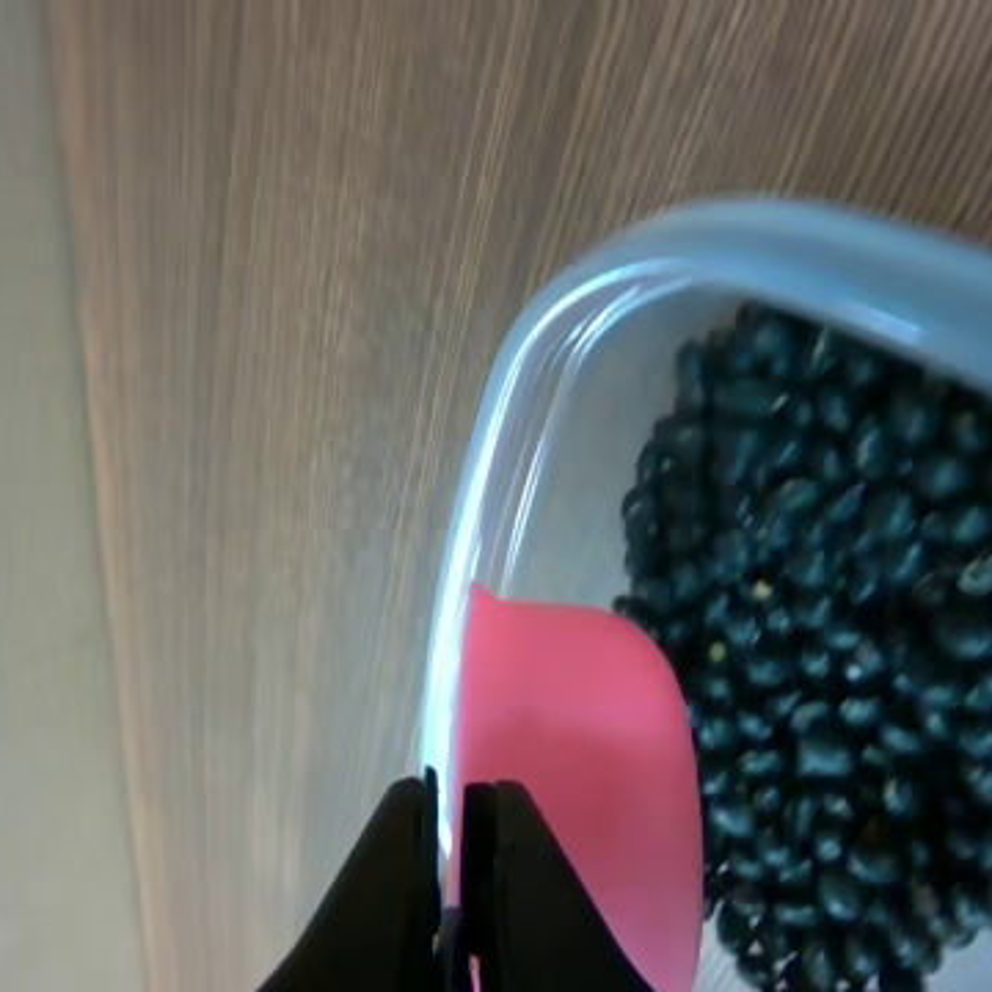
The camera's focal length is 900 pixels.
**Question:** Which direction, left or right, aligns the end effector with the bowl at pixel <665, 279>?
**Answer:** right

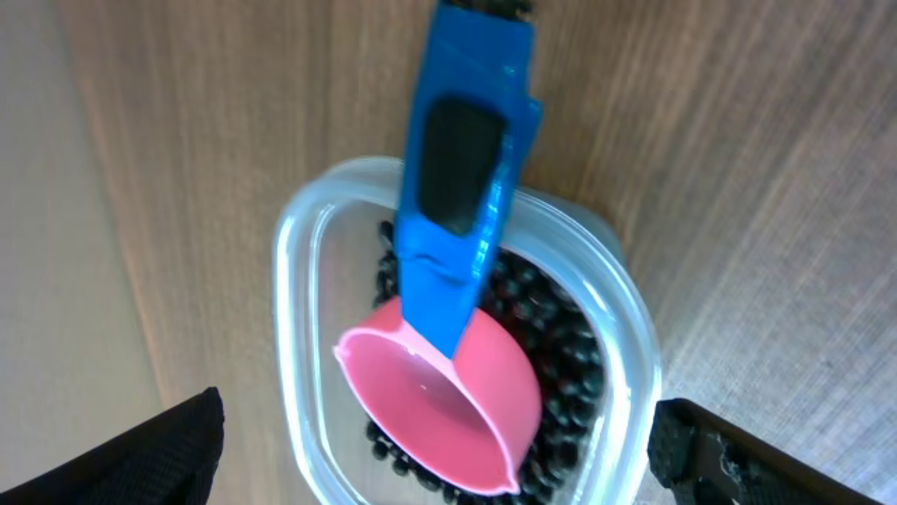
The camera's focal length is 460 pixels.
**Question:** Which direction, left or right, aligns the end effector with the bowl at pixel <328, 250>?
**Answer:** left

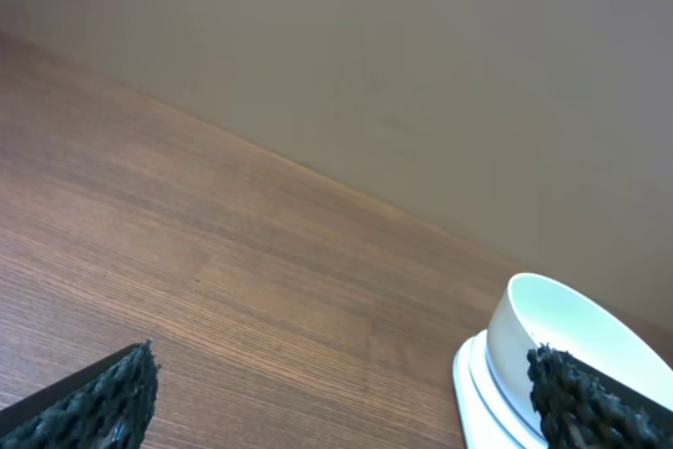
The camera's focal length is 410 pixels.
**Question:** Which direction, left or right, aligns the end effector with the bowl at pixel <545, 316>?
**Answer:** right

